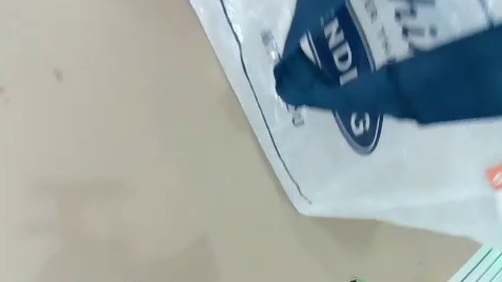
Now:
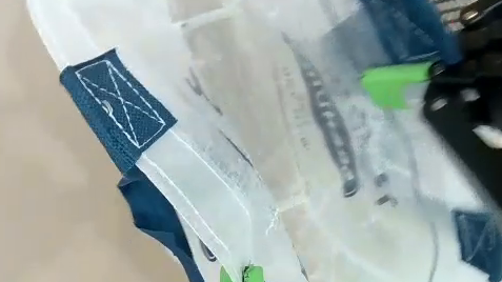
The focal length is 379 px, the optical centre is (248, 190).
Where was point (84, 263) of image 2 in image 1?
[208, 211]
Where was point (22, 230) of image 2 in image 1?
[134, 181]
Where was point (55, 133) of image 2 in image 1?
[161, 74]
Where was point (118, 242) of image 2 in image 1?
[243, 183]
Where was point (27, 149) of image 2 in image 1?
[133, 94]
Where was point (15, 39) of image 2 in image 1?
out of view
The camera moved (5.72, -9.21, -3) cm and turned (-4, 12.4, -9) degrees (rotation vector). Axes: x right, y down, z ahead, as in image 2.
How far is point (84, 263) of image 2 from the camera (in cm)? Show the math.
Match in image 1: (208, 211)
Lens distortion: too large to triangulate
Depth ≈ 36.3 cm
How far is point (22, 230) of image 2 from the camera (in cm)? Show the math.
Match in image 1: (134, 181)
Lens distortion: too large to triangulate
Depth ≈ 33.2 cm
